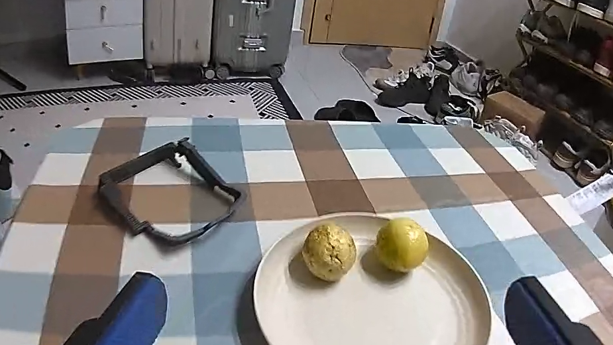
Is the smooth yellow fruit near (401,245) wider than a width of 3cm? Yes or no?
Yes.
I'm curious, is the wrinkled yellow fruit near (328,251) wider than 2.8cm? Yes or no?
Yes.
Please say which way the smooth yellow fruit near (401,245) must be moved horizontally for it to be centred in this photo.
Left.
